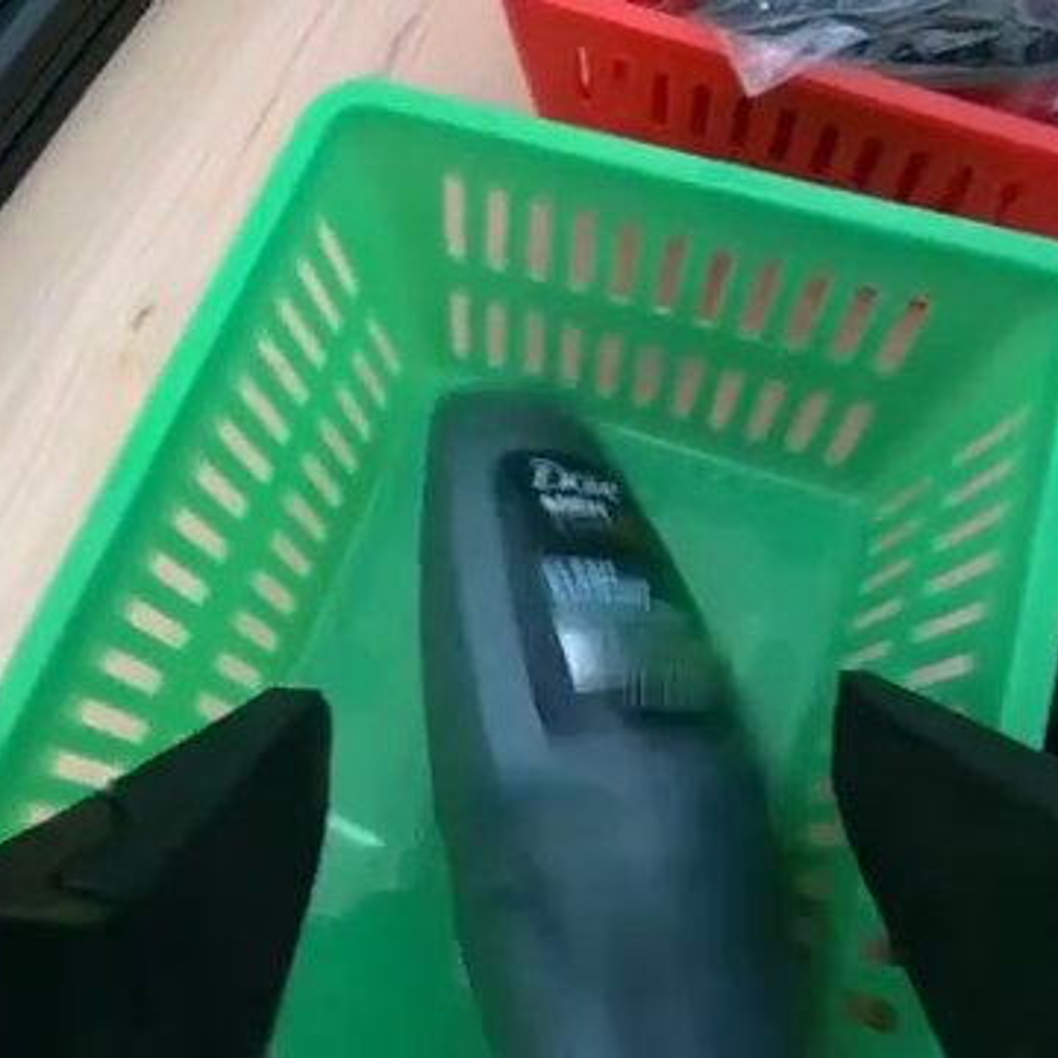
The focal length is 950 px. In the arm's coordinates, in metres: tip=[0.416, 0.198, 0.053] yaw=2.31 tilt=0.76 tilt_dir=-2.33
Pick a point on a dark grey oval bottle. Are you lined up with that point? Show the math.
Dark grey oval bottle: at (556, 574)
Going straight down, the gripper lands at: (577, 711)
Error right in the image ≈ -0.002 m
Error up in the image ≈ 0.018 m
Image right, in the arm's axes = (cos(yaw), sin(yaw)) = (cos(2.31), sin(2.31)) = (-0.674, 0.739)
Image up, in the arm's axes = (-sin(yaw), cos(yaw)) = (-0.739, -0.674)
Move = error right * image right + error up * image up = -0.002 * (-0.674, 0.739) + 0.018 * (-0.739, -0.674) = (-0.012, -0.014) m
Goal = tip + move = (0.416, 0.198) + (-0.012, -0.014) = (0.404, 0.184) m
Length of the move = sqrt((-0.012)^2 + (-0.014)^2) = 0.018 m
Lined up (within 0.02 m)? 0.018 < 0.02, so yes
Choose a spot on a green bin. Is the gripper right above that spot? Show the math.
Green bin: at (277, 442)
Going straight down, the gripper lands at: (577, 711)
Error right in the image ≈ -0.045 m
Error up in the image ≈ 0.046 m
Image right, in the arm's axes = (cos(yaw), sin(yaw)) = (cos(2.31), sin(2.31)) = (-0.674, 0.739)
Image up, in the arm's axes = (-sin(yaw), cos(yaw)) = (-0.739, -0.674)
Move = error right * image right + error up * image up = -0.045 * (-0.674, 0.739) + 0.046 * (-0.739, -0.674) = (-0.004, -0.064) m
Goal = tip + move = (0.416, 0.198) + (-0.004, -0.064) = (0.412, 0.134) m
Length of the move = sqrt((-0.004)^2 + (-0.064)^2) = 0.064 m
Lined up (within 0.02 m)? 0.064 >= 0.02, so no
